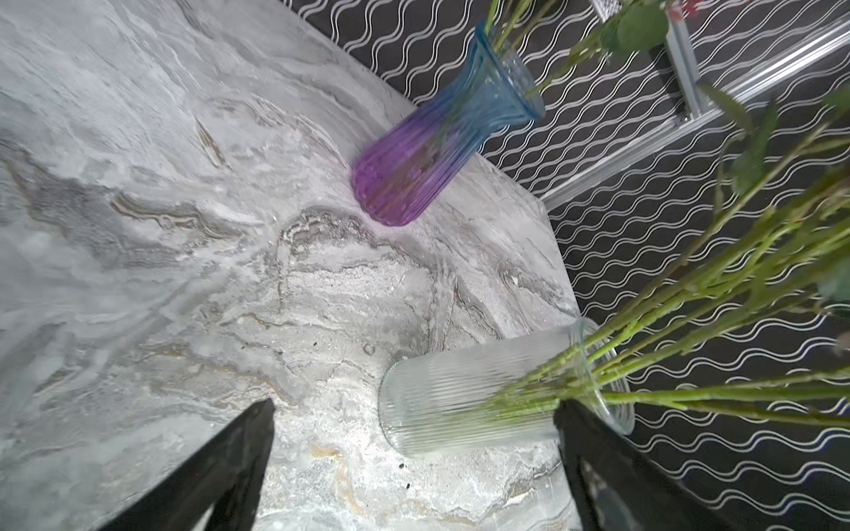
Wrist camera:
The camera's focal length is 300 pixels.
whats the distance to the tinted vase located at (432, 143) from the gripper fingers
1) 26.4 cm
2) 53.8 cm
1
